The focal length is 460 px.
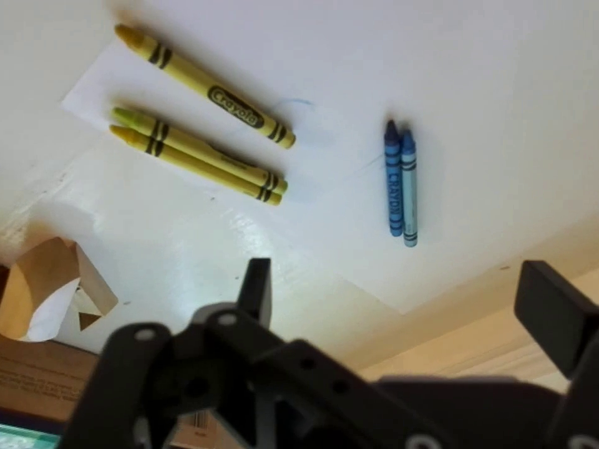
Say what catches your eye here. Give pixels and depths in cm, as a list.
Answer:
- white paper [528,125]: 23.8 cm
- yellow crayon [203,84]: 19.2 cm
- darker blue crayon [393,187]: 25.0 cm

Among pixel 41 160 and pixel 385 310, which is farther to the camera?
pixel 385 310

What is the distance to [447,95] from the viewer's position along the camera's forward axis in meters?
0.22

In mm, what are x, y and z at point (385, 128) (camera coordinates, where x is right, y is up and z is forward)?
(43, 48, 229)

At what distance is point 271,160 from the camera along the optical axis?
23.5cm

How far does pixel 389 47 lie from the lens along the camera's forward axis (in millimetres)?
197

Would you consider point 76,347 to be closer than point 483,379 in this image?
No

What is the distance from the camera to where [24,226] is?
24.9cm

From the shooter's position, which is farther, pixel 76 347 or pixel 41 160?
pixel 76 347

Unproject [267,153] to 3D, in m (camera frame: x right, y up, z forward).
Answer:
(-0.016, 0.036, 0.232)

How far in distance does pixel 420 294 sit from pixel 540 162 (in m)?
0.13

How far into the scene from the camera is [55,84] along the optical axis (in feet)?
0.63

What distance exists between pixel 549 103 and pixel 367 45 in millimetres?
104

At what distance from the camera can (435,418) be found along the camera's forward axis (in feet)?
0.27

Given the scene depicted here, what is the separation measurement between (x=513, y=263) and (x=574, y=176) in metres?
0.08

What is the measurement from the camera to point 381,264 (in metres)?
0.31

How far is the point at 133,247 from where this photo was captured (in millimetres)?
272

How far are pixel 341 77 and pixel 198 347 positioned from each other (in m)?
0.14
